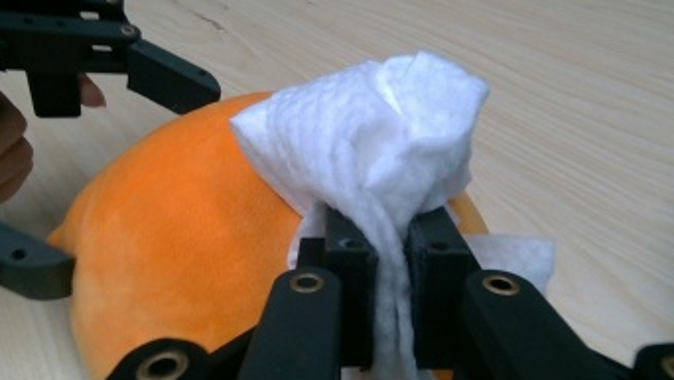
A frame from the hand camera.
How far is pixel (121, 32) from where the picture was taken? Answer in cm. Roughly 17 cm
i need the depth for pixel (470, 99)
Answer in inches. Roughly 4 in
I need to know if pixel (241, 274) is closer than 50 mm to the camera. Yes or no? No
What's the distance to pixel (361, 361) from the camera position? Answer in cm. Roughly 8 cm
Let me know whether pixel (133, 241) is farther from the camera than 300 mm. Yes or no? No
